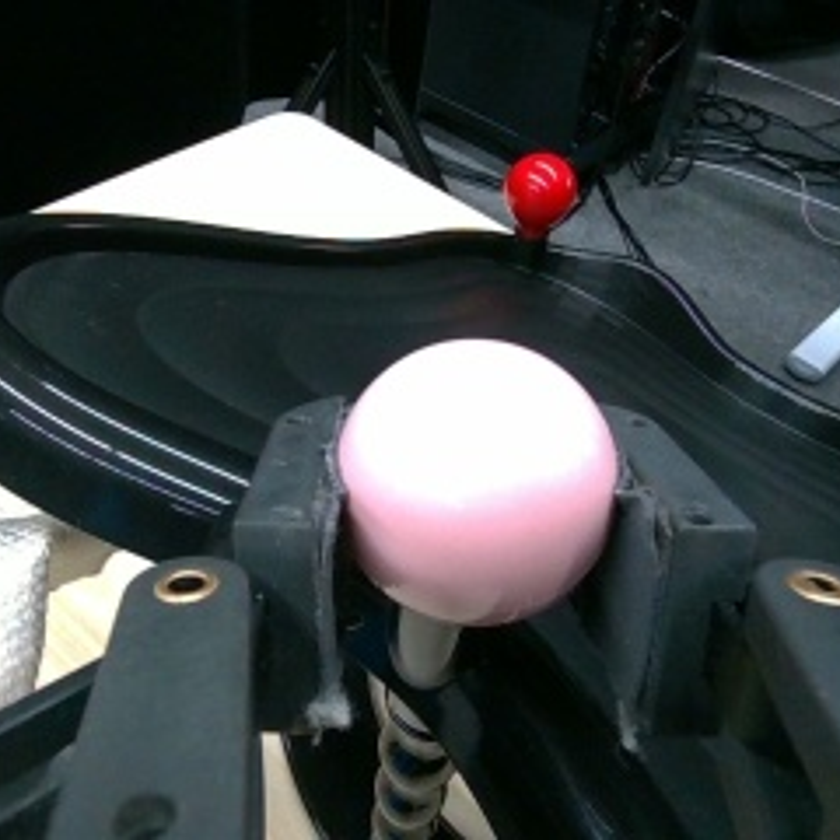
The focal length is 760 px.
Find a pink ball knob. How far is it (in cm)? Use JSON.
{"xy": [474, 474], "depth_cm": 7.5}
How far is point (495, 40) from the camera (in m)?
1.570
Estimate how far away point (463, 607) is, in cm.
8.1
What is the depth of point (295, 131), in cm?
62.7
